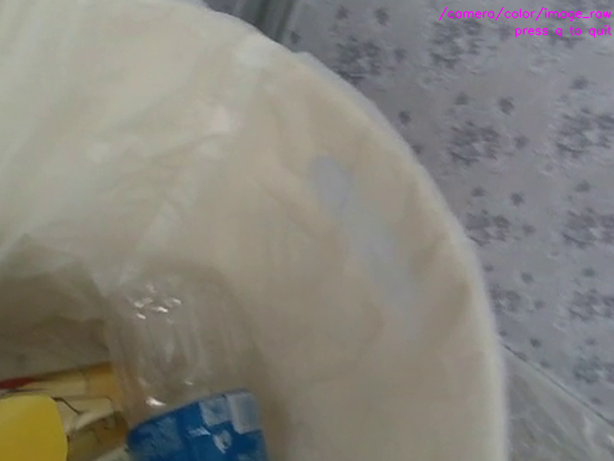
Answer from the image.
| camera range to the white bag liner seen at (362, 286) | 250 mm. |
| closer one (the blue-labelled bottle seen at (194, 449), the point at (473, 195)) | The blue-labelled bottle seen at (194, 449). |
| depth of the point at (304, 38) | 486 mm. |
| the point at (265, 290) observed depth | 304 mm. |
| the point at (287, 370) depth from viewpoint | 309 mm. |
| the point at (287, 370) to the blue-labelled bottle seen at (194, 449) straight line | 61 mm. |
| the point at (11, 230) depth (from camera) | 291 mm. |
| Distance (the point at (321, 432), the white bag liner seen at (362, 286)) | 78 mm. |
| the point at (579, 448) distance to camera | 531 mm. |
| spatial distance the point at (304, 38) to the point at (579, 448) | 451 mm. |
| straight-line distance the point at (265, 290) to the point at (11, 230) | 128 mm. |
